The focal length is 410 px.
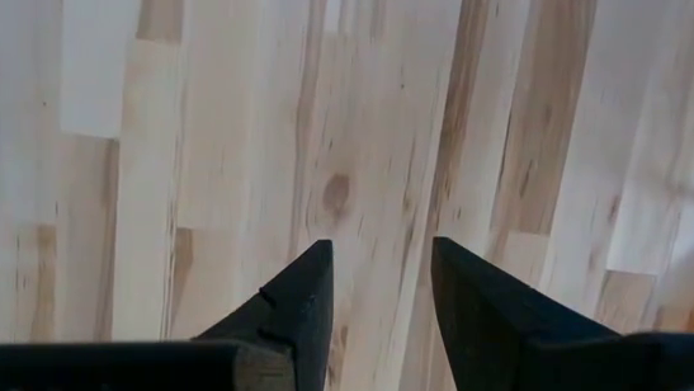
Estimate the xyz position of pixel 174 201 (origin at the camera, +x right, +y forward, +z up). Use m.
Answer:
(-0.123, 0.293, -0.004)

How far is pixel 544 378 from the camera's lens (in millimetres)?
57

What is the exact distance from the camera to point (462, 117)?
280mm

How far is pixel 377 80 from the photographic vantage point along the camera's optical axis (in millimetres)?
277

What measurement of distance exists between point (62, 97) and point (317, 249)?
0.278 meters

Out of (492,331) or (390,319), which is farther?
(390,319)

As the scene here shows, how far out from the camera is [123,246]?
299 mm

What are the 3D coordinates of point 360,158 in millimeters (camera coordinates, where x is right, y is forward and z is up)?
(9, 285, 26)

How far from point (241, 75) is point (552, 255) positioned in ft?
0.824

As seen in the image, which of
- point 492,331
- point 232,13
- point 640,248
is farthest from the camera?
point 640,248

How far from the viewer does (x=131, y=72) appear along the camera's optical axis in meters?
0.278

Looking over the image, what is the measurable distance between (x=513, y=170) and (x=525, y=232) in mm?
46

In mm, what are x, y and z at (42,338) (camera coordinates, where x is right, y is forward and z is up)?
(-232, 312, -109)

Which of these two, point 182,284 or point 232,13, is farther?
point 182,284

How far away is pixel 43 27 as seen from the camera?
0.274 m

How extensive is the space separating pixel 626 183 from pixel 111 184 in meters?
0.362

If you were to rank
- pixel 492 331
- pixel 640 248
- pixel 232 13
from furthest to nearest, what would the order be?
pixel 640 248 > pixel 232 13 > pixel 492 331

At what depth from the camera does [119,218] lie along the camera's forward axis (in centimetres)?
29.6

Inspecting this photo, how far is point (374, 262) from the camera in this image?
29.8 cm

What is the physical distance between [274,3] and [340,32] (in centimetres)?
4.8

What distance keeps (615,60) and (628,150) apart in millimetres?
61

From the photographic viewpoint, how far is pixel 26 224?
0.975 feet

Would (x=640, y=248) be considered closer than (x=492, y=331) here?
No
